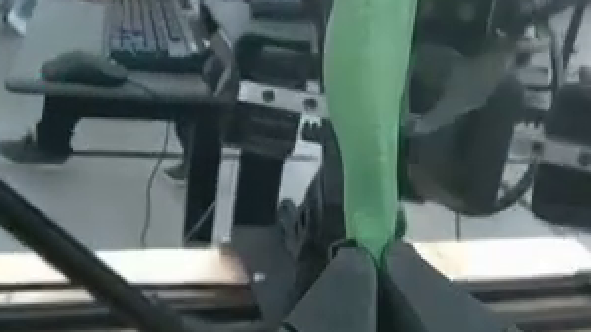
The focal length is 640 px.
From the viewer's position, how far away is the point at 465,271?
28.44 inches

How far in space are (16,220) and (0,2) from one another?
4.166 m

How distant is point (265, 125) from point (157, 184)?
2370 millimetres

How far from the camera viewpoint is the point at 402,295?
0.085 metres

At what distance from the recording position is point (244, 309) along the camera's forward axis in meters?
0.591

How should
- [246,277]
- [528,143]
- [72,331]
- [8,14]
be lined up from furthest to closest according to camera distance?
1. [8,14]
2. [246,277]
3. [72,331]
4. [528,143]

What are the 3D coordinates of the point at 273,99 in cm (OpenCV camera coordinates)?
(-1.0, -3.1, 30.3)

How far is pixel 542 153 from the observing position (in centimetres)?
27.3

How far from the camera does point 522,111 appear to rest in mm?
265

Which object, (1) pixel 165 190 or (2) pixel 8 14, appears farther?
(2) pixel 8 14

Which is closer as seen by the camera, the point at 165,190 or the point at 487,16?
the point at 487,16

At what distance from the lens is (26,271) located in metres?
0.601

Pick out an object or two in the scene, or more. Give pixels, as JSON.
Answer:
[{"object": "green stem", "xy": [364, 38]}]

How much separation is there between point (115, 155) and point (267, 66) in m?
2.614

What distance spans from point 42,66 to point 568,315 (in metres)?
0.752

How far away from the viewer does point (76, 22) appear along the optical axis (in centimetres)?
116.5

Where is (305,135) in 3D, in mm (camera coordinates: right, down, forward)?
(5, -15, 304)

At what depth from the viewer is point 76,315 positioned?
543mm
